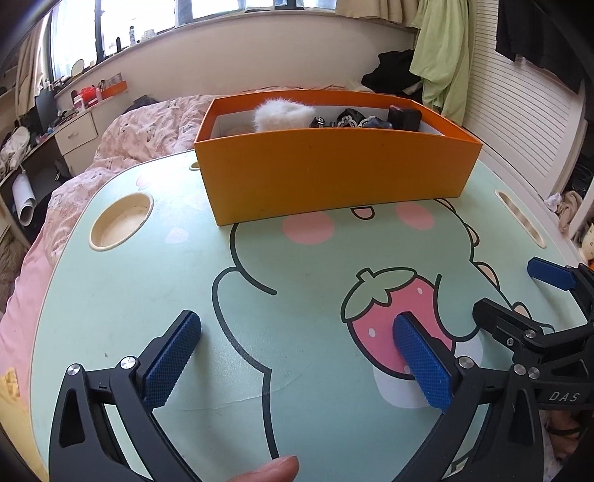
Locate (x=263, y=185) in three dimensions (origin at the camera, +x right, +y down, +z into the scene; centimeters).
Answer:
(-2.0, -4.0, 14.0)

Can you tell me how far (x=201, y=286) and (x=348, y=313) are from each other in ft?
0.283

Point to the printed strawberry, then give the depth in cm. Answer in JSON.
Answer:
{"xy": [386, 312], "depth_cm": 11.6}

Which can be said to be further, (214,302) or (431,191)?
(431,191)

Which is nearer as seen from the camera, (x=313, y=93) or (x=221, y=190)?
(x=221, y=190)

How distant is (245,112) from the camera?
0.658 feet

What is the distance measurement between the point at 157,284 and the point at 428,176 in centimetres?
21.6

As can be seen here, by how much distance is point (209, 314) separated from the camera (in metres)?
0.115

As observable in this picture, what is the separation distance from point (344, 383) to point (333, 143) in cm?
13.0

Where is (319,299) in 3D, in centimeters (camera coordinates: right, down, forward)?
(1.3, 2.8, 12.2)

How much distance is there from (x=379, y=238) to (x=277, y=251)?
0.233 feet

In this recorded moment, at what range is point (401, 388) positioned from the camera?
8.7cm

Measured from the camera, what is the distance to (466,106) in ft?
2.219

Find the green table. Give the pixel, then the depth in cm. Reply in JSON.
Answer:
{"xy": [111, 297], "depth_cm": 11.7}

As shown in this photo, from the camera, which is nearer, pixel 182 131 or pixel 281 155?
pixel 281 155

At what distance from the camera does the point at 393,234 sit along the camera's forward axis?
155 mm

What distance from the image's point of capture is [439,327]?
0.352ft

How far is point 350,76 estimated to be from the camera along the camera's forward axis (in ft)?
3.511

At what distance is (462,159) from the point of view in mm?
144
